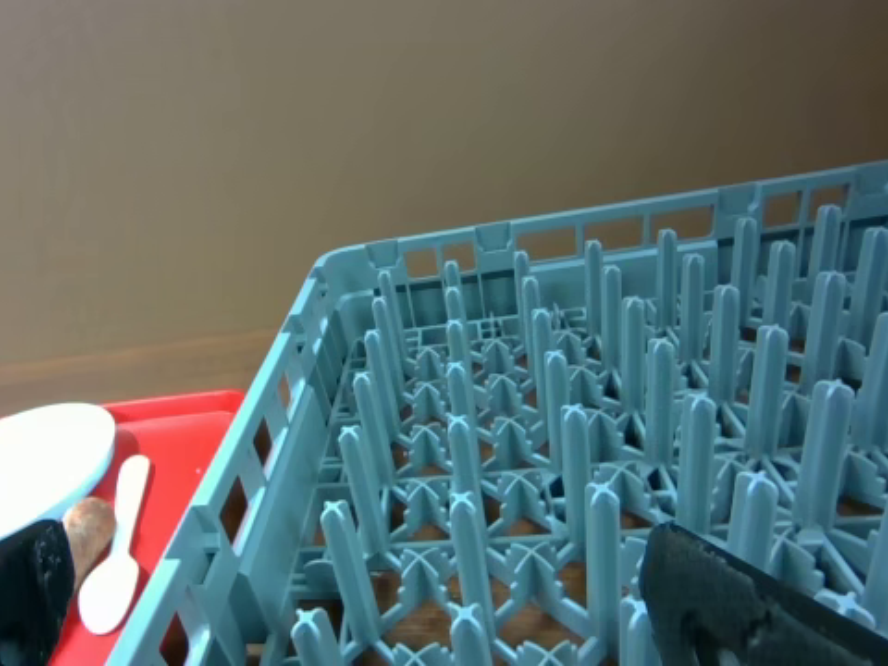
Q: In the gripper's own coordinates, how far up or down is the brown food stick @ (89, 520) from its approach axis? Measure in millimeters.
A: down by 190 millimeters
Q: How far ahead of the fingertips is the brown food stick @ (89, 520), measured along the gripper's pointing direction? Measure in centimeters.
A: roughly 21.6 centimeters
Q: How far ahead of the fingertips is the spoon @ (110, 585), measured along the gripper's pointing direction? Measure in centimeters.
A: roughly 18.0 centimeters
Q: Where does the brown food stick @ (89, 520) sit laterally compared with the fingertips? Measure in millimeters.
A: left by 168 millimeters
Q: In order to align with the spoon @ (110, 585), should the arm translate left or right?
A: left
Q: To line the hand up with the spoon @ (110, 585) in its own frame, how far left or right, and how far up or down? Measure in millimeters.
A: left by 144 millimeters and down by 206 millimeters
